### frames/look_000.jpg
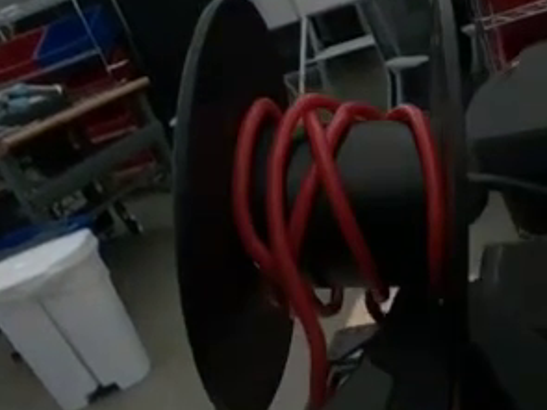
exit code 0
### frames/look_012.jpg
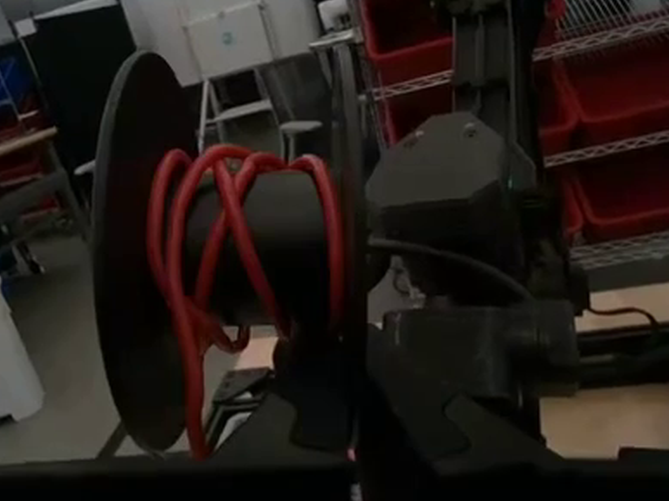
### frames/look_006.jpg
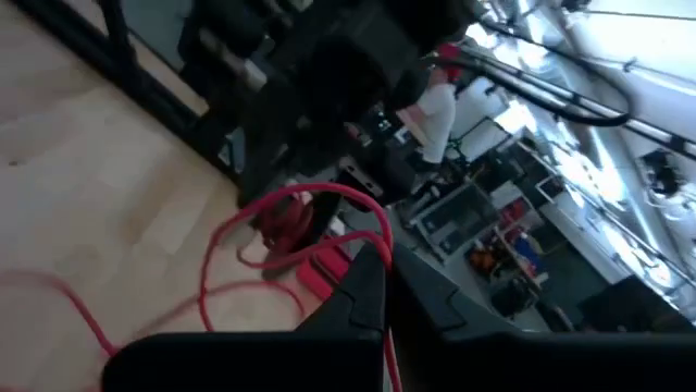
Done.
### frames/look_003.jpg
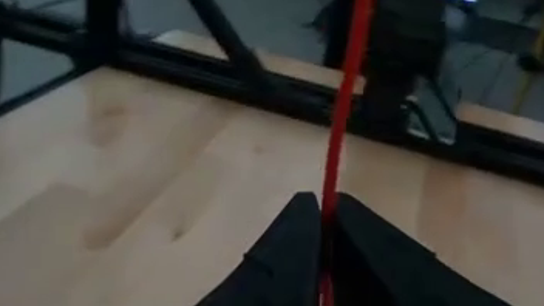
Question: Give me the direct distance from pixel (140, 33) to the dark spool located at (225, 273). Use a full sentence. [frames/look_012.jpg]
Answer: The Euclidean distance from pixel (140, 33) to the dark spool located at (225, 273) measures 17.3 feet.

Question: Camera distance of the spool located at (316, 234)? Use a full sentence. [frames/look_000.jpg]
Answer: The camera is separated from the spool located at (316, 234) by 0.4 feet.

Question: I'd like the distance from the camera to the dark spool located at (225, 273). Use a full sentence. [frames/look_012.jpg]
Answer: Measured from the camera, the dark spool located at (225, 273) is 0.4 feet away.

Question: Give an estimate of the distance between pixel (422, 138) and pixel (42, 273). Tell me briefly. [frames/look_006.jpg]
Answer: The 3D distance between pixel (422, 138) and pixel (42, 273) comes to 8.1 feet.

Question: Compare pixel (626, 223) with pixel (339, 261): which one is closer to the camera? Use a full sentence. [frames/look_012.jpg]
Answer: From the camera's viewpoint, the closer of pixel (626, 223) and pixel (339, 261) is pixel (339, 261).

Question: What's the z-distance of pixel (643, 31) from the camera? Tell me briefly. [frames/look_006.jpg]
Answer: The camera sees pixel (643, 31) at a depth of 10.1 feet.

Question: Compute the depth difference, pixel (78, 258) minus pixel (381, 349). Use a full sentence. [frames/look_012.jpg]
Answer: With pixel (381, 349) set to zero depth, pixel (78, 258) sits at 13.7 feet.

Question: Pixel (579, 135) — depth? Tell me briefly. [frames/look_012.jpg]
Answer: The distance between the lens and pixel (579, 135) is 5.8 feet.

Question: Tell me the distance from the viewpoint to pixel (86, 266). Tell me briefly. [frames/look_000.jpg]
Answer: The camera sees pixel (86, 266) at a depth of 8.1 feet.

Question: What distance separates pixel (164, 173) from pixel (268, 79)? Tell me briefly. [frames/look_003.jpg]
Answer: The distance from pixel (164, 173) to pixel (268, 79) is 0.6 feet.

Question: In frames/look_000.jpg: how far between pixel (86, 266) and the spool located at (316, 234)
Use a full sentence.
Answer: In the real scene, pixel (86, 266) and the spool located at (316, 234) are separated by 8.1 feet, point to point.

